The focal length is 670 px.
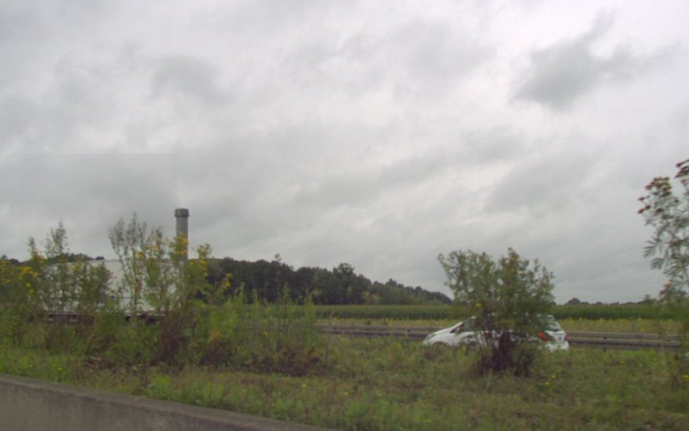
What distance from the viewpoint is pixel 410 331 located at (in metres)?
5.33

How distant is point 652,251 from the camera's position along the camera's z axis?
3.64 meters

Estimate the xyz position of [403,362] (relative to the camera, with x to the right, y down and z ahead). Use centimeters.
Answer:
(47, 113, 521)

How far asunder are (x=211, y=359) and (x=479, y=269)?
98.6 inches

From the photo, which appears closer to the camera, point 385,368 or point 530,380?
point 530,380

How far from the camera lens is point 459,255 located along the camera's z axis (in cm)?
486

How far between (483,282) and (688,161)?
5.05 feet

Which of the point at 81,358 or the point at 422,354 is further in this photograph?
the point at 81,358

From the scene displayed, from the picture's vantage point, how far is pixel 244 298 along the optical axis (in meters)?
6.10

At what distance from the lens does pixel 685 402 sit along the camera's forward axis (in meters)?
3.38

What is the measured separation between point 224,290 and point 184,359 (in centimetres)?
76

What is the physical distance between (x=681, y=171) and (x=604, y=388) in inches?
50.0

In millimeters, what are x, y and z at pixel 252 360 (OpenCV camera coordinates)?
(-797, 1222, 5701)

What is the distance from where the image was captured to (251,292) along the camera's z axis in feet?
21.0

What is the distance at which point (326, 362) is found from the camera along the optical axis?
5.21m

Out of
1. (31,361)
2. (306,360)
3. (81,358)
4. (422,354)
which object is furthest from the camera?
(81,358)

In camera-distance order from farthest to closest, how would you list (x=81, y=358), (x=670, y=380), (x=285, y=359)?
1. (x=81, y=358)
2. (x=285, y=359)
3. (x=670, y=380)

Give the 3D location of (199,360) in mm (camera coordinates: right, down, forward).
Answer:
(-1352, 1313, 6155)

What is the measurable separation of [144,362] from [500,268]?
3.77 m

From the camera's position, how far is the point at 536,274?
15.1ft

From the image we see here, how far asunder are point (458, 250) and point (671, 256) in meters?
1.58

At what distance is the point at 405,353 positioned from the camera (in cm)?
551
